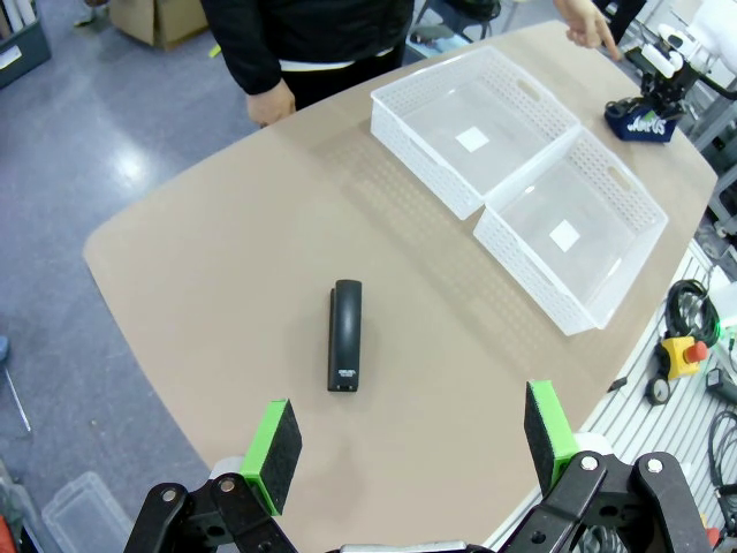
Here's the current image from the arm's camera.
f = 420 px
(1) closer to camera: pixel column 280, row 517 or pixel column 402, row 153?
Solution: It looks like pixel column 280, row 517 is nearer.
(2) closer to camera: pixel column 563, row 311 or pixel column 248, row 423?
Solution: It looks like pixel column 248, row 423 is nearer.
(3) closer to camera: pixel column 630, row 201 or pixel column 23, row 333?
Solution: It looks like pixel column 630, row 201 is nearer.
